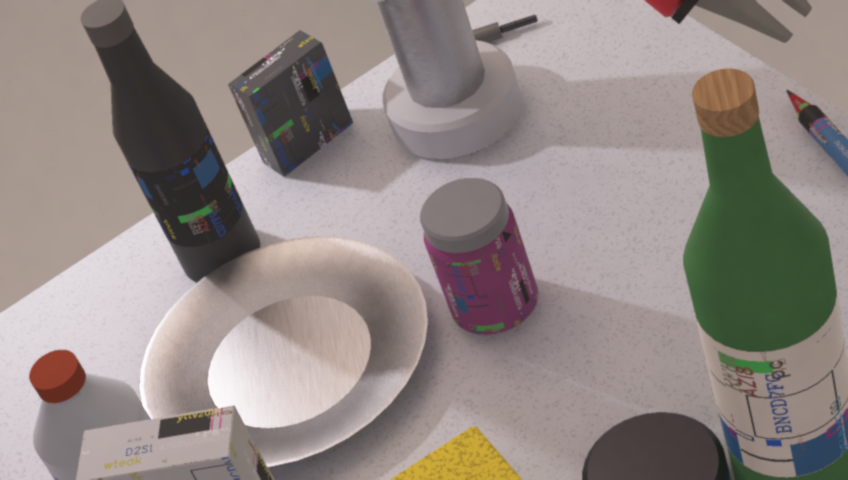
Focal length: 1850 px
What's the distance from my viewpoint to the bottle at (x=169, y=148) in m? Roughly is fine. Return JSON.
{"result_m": 1.2}
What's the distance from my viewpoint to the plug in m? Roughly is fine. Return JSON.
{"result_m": 1.4}
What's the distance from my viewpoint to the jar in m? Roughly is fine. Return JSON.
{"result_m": 1.2}
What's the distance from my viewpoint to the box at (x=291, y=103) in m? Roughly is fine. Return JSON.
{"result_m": 1.4}
